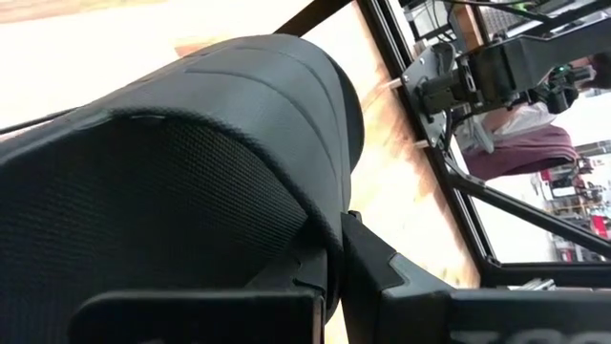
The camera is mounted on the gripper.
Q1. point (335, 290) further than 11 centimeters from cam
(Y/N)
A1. N

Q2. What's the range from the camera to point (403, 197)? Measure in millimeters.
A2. about 424 millimeters

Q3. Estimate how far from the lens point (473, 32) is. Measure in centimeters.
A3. about 123.8 centimeters

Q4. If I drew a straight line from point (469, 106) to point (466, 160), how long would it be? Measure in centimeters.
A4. about 165.2 centimeters

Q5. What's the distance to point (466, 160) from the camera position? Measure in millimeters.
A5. about 1935 millimeters

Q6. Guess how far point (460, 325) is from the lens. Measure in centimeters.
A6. about 3.5 centimeters

